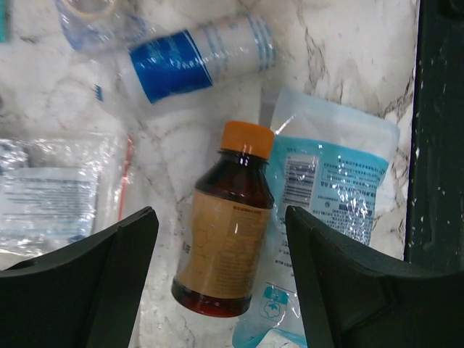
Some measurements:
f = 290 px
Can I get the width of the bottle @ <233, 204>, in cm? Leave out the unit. 4
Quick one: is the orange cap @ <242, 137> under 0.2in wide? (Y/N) N
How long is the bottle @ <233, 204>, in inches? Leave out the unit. 4
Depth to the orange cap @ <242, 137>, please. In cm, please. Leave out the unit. 15
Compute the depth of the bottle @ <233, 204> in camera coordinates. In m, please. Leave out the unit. 0.14
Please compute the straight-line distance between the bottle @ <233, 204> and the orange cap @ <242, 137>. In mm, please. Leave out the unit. 35
